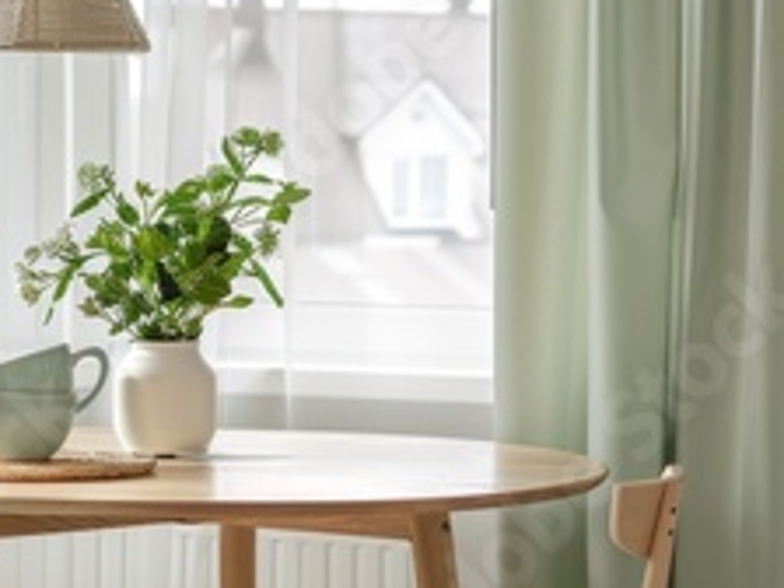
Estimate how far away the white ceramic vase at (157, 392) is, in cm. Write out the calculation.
Edge pixels: (162, 341), (162, 458)
Actual size ≈ 14.7 cm
Size in pixels = 458 − 341 = 117 px
Focal length ≈ 2570 px
Depth = focal length × actual size ÷ size in pixels = 2570 × 14.7 ÷ 117 = 322.9 cm
